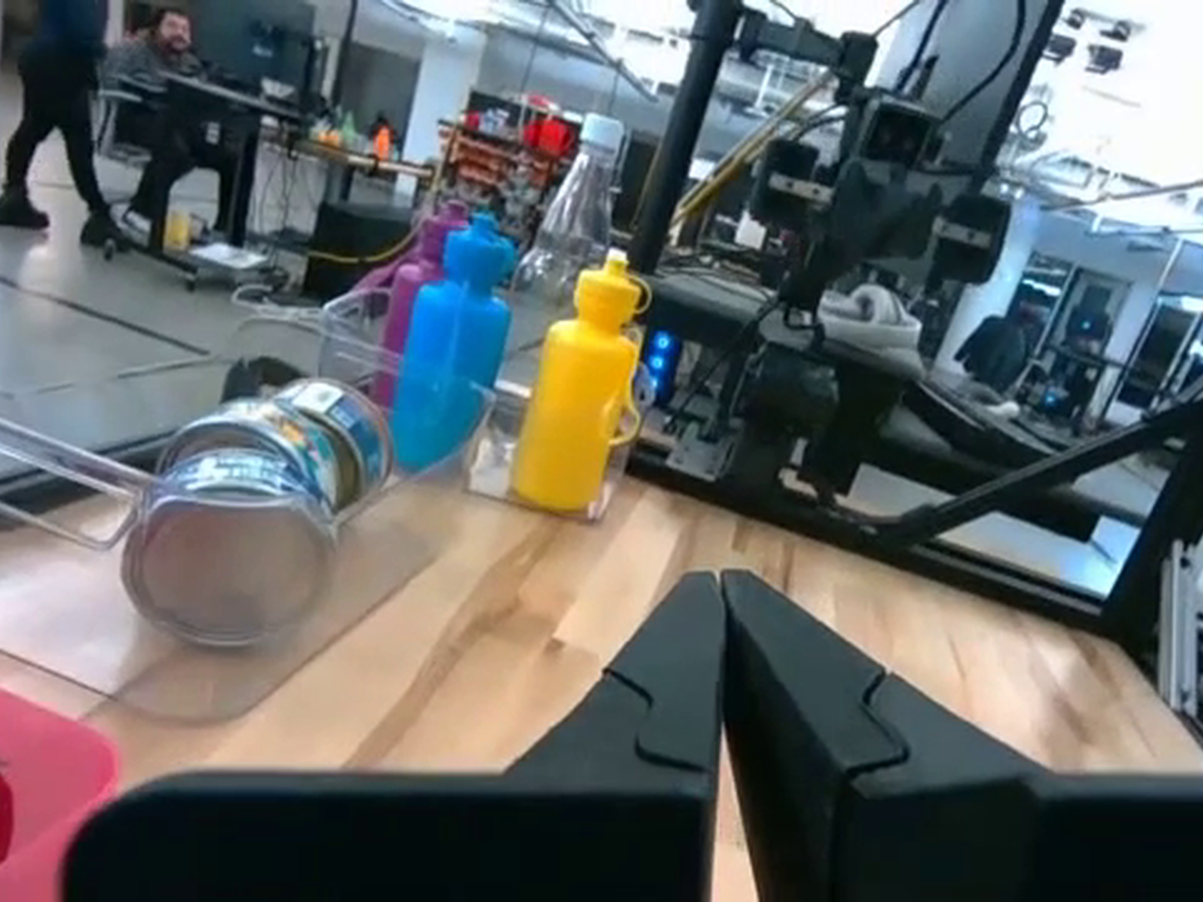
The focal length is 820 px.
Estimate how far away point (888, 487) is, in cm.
108.8
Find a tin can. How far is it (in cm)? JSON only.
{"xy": [229, 542], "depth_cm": 34.7}
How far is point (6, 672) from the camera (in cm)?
32.0
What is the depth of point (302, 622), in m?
0.38
